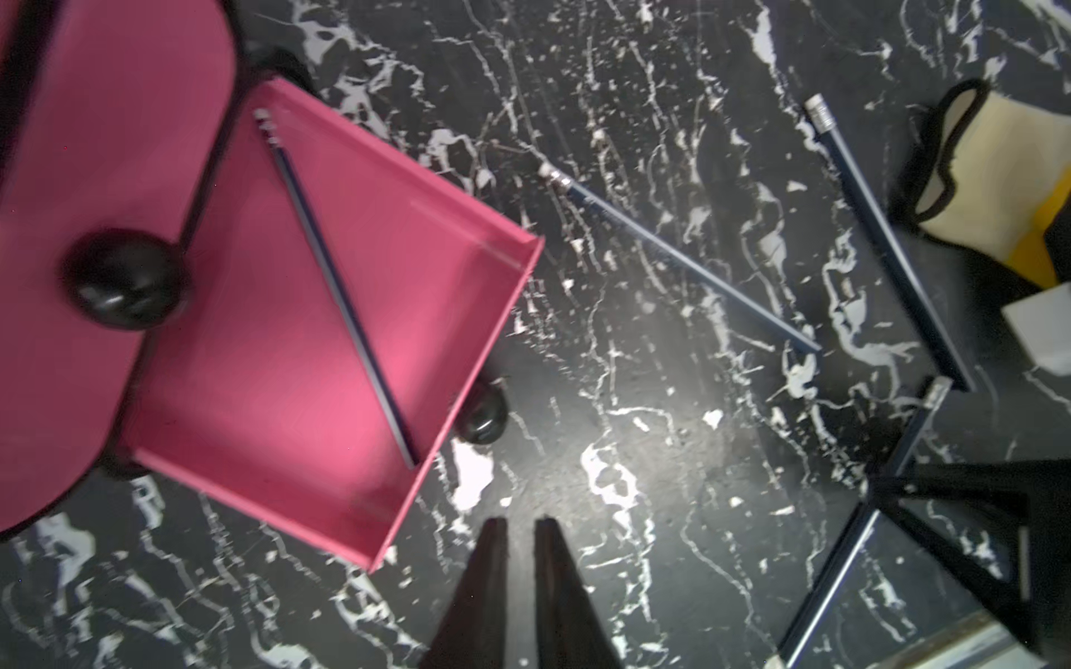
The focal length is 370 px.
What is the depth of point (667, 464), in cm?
22.2
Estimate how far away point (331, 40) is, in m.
0.204
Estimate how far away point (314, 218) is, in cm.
19.7
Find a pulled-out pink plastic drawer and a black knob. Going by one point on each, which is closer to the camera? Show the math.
Pulled-out pink plastic drawer: at (254, 416), depth ≈ 20.0 cm
Black knob: at (124, 272), depth ≈ 11.2 cm
Depths: 11.2 < 20.0
Closer: black knob
